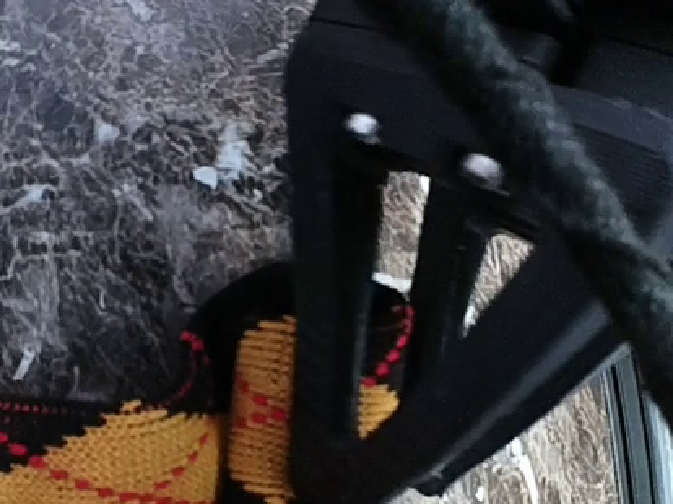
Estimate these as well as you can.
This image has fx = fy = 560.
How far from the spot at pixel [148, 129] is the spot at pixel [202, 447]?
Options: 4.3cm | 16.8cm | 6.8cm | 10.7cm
6.8cm
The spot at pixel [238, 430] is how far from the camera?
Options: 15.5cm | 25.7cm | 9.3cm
9.3cm
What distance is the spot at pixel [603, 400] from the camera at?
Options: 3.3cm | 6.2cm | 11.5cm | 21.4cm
21.4cm
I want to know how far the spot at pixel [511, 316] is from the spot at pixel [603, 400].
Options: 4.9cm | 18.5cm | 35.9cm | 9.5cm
18.5cm
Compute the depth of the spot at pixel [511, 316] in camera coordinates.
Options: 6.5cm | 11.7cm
6.5cm
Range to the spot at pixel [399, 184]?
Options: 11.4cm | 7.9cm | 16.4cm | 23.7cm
16.4cm
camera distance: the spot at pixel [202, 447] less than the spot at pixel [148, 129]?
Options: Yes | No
Yes
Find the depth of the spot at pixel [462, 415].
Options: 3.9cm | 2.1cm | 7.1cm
7.1cm
